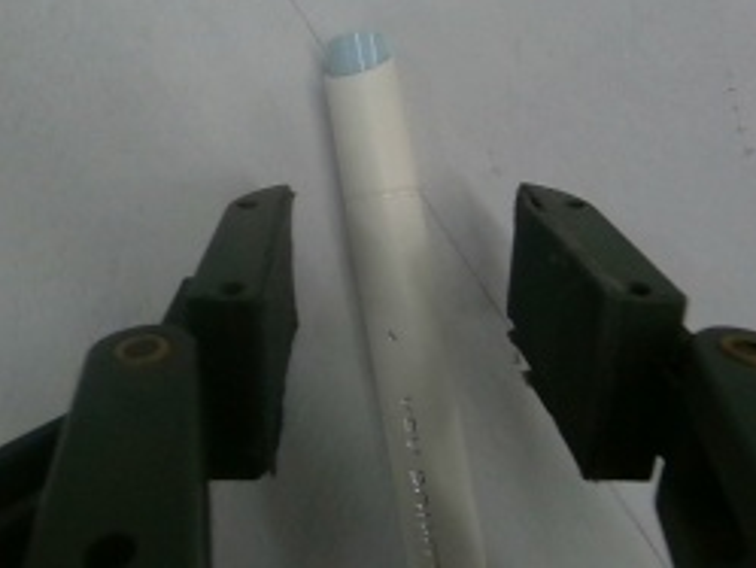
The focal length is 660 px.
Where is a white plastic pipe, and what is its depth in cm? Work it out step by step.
Position in the image: (393, 280)
Opposite edges: (358, 310), (433, 297)
Apparent size = √((433 - 358)² + (310 - 297)²) = 76 px
Physical size ≈ 1.3 cm
Distance = focal length × physical size / apparent size = 660 × 1.3 / 76 = 11.3 cm
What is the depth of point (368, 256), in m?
0.115
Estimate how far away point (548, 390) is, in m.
0.087
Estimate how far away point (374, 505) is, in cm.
11.7
